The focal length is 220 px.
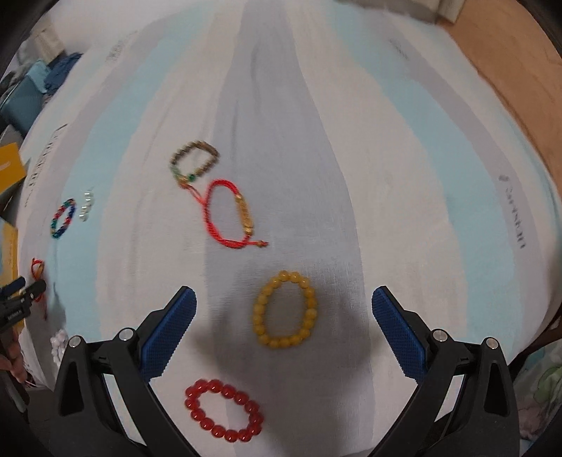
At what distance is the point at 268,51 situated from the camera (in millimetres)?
356

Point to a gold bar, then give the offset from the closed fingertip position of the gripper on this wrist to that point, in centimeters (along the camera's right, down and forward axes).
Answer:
(244, 214), offset (-4.3, -5.1, 8.0)

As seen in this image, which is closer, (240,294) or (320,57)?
(240,294)

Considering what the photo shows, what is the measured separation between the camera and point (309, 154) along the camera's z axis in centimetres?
23.9

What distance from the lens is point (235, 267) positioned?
0.628 feet

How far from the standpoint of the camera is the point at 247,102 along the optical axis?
276 millimetres

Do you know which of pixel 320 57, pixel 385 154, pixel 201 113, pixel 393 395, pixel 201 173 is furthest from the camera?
pixel 320 57

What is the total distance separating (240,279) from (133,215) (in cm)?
15.0

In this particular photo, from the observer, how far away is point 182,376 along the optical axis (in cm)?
15.2

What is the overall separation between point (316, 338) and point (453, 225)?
21.4cm

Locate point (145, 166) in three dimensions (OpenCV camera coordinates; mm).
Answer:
(-184, -81, 230)

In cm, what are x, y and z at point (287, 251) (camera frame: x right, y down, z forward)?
(0.1, 2.1, 19.8)

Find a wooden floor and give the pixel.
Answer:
(509, 63)

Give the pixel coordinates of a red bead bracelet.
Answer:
(224, 409)

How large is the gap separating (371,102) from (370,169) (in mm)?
150

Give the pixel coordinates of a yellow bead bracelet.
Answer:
(284, 309)

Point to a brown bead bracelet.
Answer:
[195, 162]

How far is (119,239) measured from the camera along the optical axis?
194 mm

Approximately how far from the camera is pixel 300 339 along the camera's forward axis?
172 mm

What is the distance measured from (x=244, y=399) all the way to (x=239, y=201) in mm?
194

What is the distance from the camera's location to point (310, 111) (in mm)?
269
